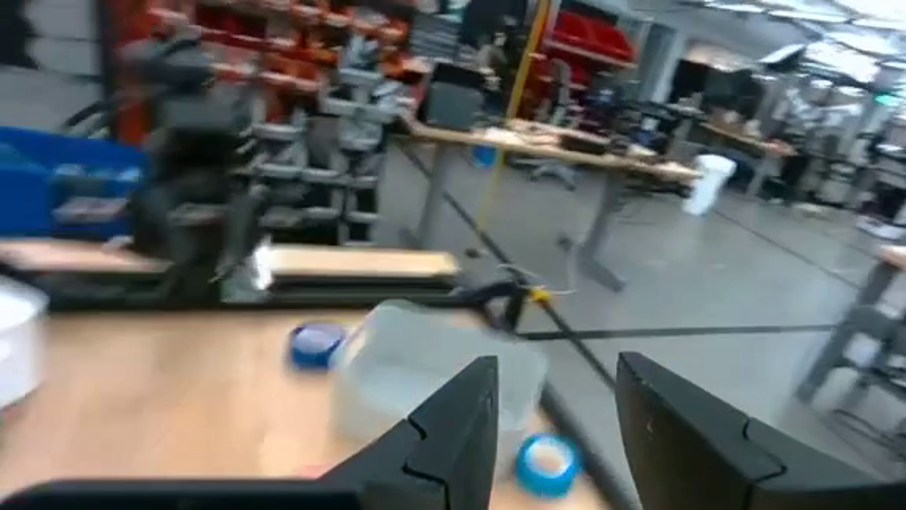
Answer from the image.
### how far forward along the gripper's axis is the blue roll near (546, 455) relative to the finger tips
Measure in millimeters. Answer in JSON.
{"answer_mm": 317}

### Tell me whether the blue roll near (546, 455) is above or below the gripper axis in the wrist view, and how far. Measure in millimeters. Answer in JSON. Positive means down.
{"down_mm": 279}

